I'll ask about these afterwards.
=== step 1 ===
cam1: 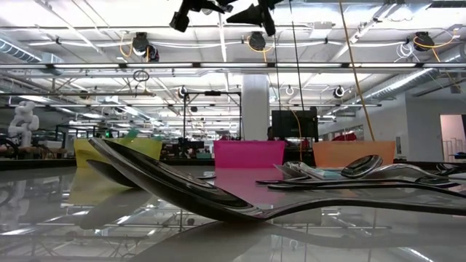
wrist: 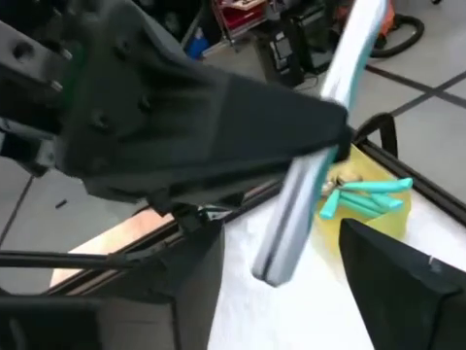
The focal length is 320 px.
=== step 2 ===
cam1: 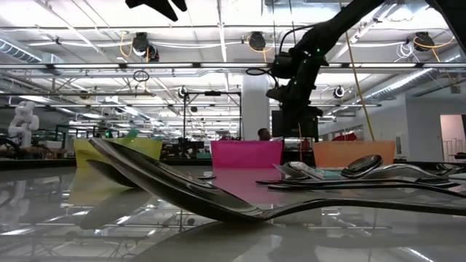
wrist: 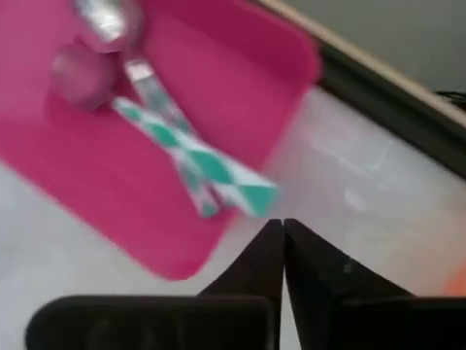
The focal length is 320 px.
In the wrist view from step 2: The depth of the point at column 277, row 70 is 19 cm.
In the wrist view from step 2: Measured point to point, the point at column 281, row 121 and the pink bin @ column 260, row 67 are 4 cm apart.
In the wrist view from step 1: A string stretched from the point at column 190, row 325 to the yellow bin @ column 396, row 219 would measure 42 cm.
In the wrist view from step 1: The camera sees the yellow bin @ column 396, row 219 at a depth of 42 cm.
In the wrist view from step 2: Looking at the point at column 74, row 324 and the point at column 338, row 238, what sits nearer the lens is the point at column 74, row 324.
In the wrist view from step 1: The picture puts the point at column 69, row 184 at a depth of 306 cm.
